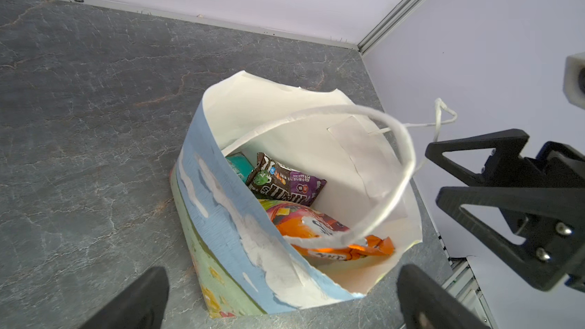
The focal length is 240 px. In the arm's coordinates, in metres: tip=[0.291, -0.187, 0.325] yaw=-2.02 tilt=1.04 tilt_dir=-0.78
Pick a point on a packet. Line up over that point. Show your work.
Packet: pixel (275, 181)
Going straight down, the gripper lands at: (172, 280)
Error right in the picture ≈ 0.084 m
Error up in the picture ≈ 0.105 m
Picture right, in the arm's axes = (cos(yaw), sin(yaw)) = (cos(-2.02), sin(-2.02)) = (-0.434, -0.901)
Picture up, in the arm's axes = (-sin(yaw), cos(yaw)) = (0.901, -0.434)
Move = error right · picture right + error up · picture up = 0.084 · (-0.434, -0.901) + 0.105 · (0.901, -0.434) = (0.058, -0.121) m
Goal = tip + move = (0.291, -0.187) + (0.058, -0.121) = (0.349, -0.308) m
Distance to move = √(0.058² + (-0.121)²) = 0.134 m
Lined up to begin with (within 0.02 m)? 0.134 ≥ 0.02, so no
